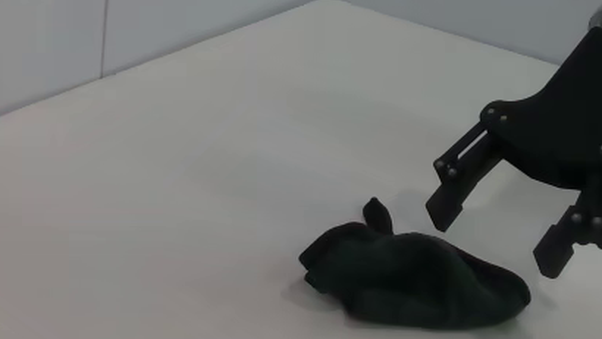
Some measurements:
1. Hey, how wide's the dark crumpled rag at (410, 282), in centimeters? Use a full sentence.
The width of the dark crumpled rag at (410, 282) is 5.5 cm.
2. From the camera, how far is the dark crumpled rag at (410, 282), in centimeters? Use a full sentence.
From where the picture was taken, the dark crumpled rag at (410, 282) is about 49.9 cm away.
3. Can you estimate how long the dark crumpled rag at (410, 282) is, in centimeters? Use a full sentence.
Lengthwise, the dark crumpled rag at (410, 282) comes in at around 11.0 cm.
